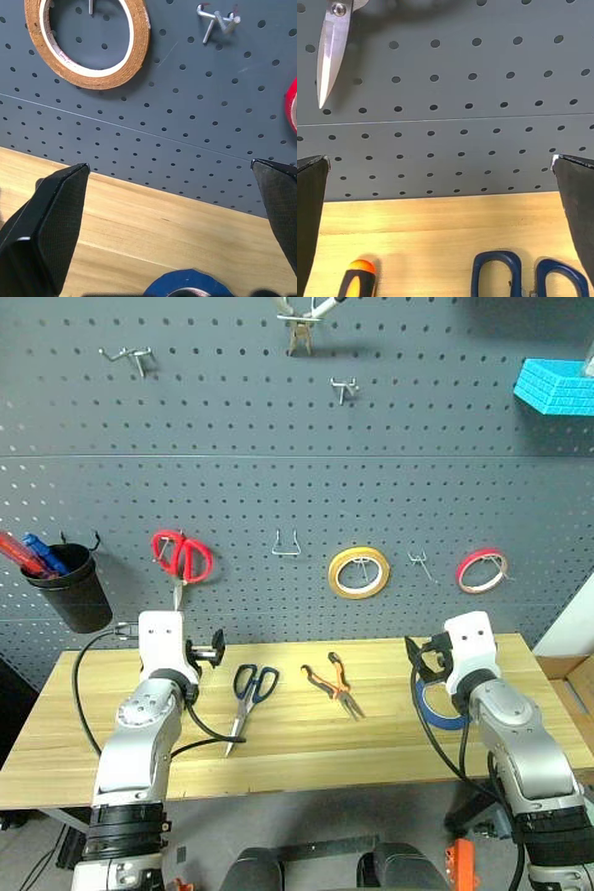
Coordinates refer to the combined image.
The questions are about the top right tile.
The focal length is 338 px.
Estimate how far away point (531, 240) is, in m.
0.287
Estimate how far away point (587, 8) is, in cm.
19.2
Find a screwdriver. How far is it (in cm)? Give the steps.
Position in the image: (356, 281)
Endpoints: (342, 279), (376, 285)
Size in the image = sqrt((376 - 342)**2 + (285 - 279)**2) = 35 px
Real size ~ 2.7 cm
Distance from the camera = focal length * real size / size in the image = 338 * 2.7 / 35 = 26.1 cm
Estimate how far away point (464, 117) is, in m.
0.254
